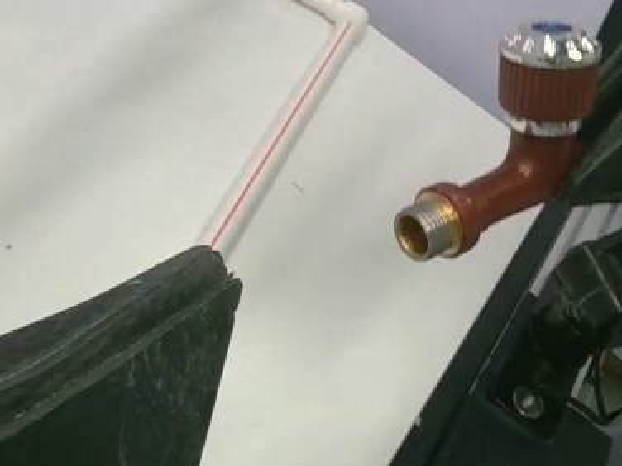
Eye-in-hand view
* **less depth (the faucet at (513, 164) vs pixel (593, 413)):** The faucet at (513, 164)
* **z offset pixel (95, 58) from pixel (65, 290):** 14.7 centimetres
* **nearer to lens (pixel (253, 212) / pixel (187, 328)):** Pixel (187, 328)
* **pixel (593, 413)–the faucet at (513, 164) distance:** 46.8 centimetres
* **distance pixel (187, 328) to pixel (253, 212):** 54.3 centimetres
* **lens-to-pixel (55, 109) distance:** 66.8 centimetres
